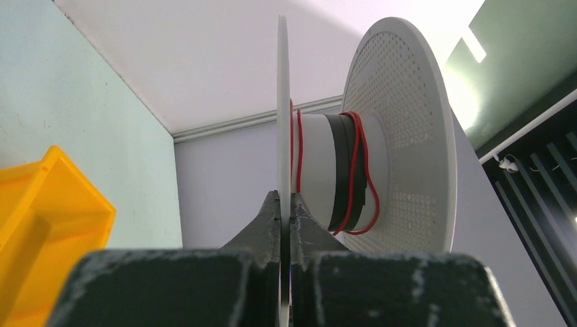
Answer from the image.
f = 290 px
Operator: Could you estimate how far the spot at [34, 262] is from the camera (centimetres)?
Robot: 33.0 cm
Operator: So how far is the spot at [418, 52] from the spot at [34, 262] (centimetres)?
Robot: 43.4 cm
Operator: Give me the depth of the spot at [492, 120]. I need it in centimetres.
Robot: 190.0 cm
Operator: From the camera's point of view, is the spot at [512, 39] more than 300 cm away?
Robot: No
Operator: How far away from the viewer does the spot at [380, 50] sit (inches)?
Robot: 7.0 in
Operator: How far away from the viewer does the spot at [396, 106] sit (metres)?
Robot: 0.158 m
